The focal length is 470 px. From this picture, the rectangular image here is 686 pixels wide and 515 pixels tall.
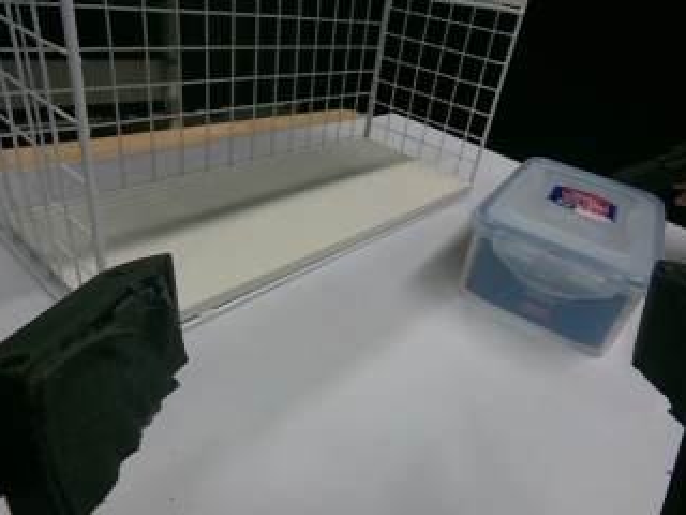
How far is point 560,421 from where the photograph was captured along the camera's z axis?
25.5cm

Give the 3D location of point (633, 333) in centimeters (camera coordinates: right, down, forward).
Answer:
(21.6, 5.7, 33.5)

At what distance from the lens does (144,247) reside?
0.315 meters

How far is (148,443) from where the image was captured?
212 mm

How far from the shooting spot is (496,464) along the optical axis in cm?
22.5

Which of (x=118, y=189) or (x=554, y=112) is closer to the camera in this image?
(x=118, y=189)

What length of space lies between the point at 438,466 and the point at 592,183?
0.302 m

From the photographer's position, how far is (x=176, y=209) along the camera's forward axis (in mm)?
363

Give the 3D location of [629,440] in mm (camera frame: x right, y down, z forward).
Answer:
(159, 102, 249)

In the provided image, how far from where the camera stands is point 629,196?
39.0cm

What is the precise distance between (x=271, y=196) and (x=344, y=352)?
7.09 inches

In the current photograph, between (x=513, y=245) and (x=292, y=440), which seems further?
(x=513, y=245)

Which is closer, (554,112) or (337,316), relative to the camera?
(337,316)

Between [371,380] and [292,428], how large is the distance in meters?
0.055

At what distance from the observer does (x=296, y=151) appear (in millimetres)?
511

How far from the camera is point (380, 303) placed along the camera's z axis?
0.325m

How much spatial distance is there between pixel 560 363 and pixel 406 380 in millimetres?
111
